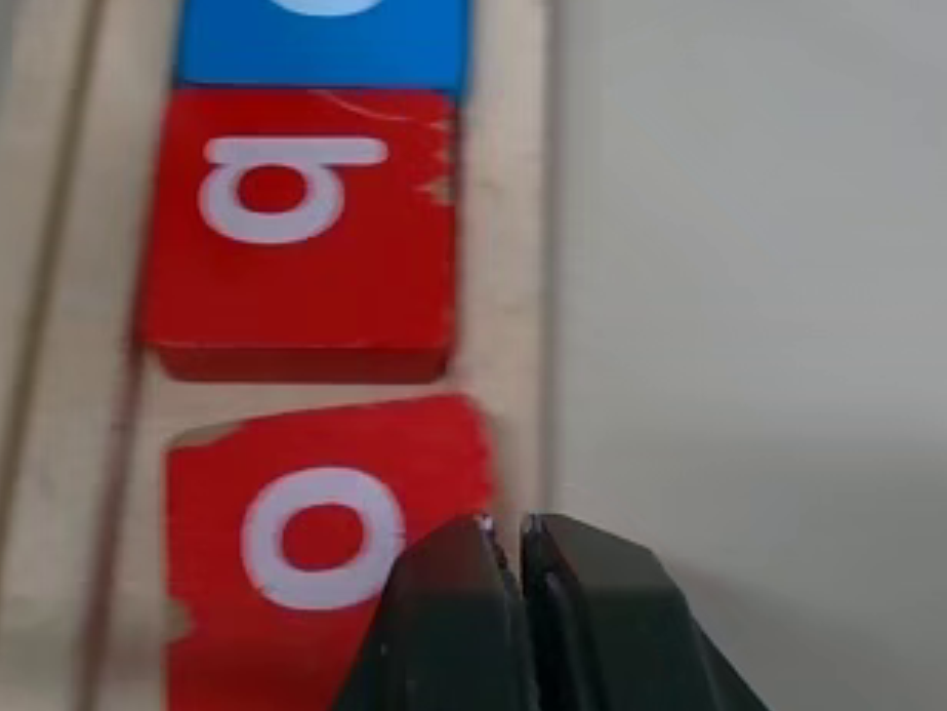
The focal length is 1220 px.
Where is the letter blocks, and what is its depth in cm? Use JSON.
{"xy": [299, 226], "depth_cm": 12.3}
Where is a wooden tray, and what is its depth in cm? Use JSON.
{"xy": [10, 709], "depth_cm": 11.2}
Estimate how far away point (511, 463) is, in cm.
12.2
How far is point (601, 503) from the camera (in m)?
0.12
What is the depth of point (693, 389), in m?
0.13
